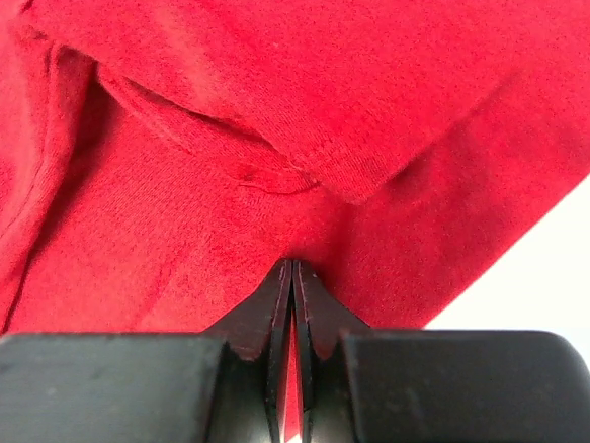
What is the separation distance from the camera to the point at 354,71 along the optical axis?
0.400 ft

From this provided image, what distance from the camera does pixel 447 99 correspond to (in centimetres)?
12.1

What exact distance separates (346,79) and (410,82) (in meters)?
0.019

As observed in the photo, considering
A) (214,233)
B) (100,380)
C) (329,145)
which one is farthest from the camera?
(214,233)

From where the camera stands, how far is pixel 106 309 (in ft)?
0.490

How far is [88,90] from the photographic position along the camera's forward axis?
139 millimetres

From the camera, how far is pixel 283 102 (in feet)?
0.387

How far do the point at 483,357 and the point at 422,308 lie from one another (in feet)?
0.349

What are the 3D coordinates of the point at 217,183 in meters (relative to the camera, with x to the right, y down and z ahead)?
(-0.027, -0.013, 0.139)

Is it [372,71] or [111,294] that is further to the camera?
[111,294]

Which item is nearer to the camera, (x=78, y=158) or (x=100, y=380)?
(x=100, y=380)

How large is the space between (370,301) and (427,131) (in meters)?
0.058

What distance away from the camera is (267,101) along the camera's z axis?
118mm

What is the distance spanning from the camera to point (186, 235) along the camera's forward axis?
14.4 cm

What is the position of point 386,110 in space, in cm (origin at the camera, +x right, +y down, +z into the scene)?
(2.8, -3.4, 12.1)

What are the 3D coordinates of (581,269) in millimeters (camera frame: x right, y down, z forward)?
(103, 17, 142)

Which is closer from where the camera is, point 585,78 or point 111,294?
point 585,78

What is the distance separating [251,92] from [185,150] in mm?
34

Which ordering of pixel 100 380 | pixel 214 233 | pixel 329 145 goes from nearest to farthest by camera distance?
pixel 100 380 < pixel 329 145 < pixel 214 233

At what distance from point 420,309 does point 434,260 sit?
17 mm

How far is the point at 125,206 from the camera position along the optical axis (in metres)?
0.146

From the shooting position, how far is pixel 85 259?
0.151m
